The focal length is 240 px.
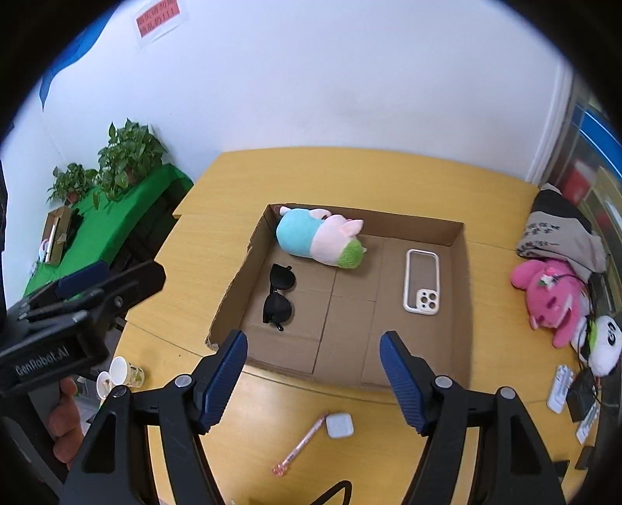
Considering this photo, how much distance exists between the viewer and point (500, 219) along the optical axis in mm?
471

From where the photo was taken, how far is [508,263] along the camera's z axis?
16.10 inches

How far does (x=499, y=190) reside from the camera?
0.515m

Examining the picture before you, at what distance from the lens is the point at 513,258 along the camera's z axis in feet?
1.349

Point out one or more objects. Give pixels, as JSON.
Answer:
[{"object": "pink toy", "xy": [552, 295]}, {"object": "white toy", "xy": [605, 344]}, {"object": "pink pen", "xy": [301, 445]}, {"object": "folded cloth bag", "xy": [560, 233]}, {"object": "small white case", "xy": [339, 424]}]
